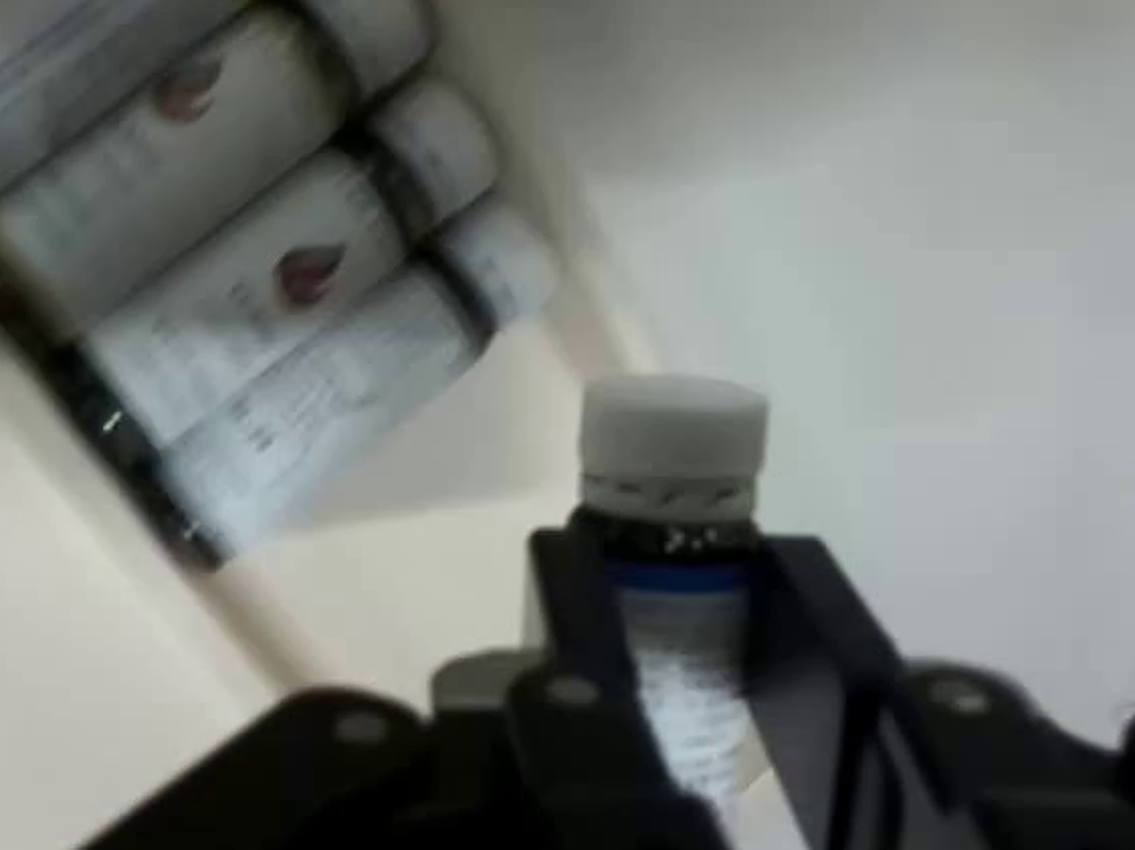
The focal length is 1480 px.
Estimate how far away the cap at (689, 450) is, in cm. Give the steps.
Physical span ≈ 2.2 cm
Endpoints: (578, 442), (763, 456)
Span in the image = √((763 - 578)² + (456 - 442)²) = 186 px
Distance from the camera = focal length × physical span / span in the image = 1480 × 2.2 / 186 = 17.5 cm
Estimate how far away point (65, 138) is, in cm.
21.5
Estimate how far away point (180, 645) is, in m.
0.27
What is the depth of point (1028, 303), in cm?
34.8
